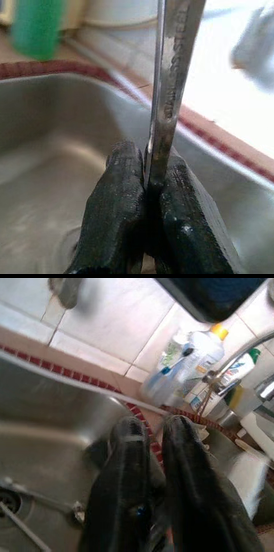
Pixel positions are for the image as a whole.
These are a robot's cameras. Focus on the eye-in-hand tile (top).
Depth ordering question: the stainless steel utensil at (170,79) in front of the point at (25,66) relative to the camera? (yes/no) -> Yes
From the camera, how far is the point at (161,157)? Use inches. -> 2.6
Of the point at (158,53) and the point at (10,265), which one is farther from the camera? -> point at (10,265)
